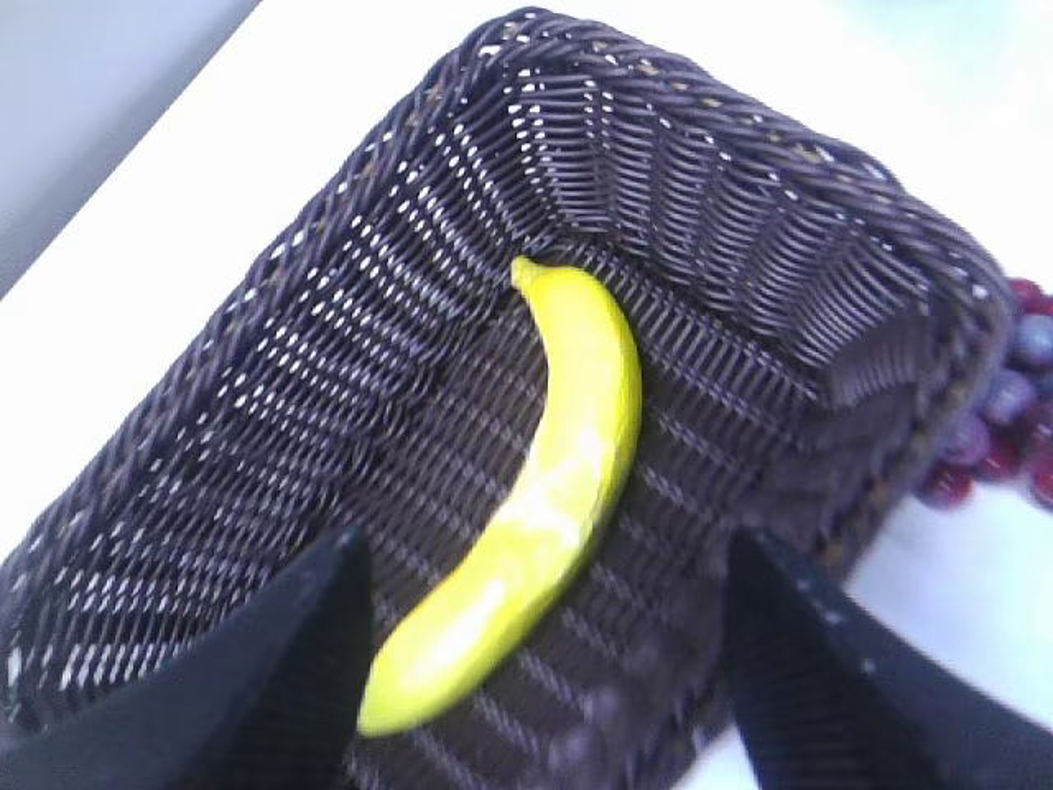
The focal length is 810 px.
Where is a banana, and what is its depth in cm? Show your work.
Pixel: (552, 478)
Opposite edges: (454, 702), (600, 283)
Size in pixels = sqrt((600 - 454)^2 + (702 - 283)^2) = 444 px
Physical size ≈ 16.3 cm
Depth = focal length * physical size / size in pixels = 810 * 16.3 / 444 = 29.7 cm
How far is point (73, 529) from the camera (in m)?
0.258
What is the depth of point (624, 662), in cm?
28.6
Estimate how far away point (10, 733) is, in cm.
23.8
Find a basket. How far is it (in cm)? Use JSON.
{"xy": [774, 280], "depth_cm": 27.7}
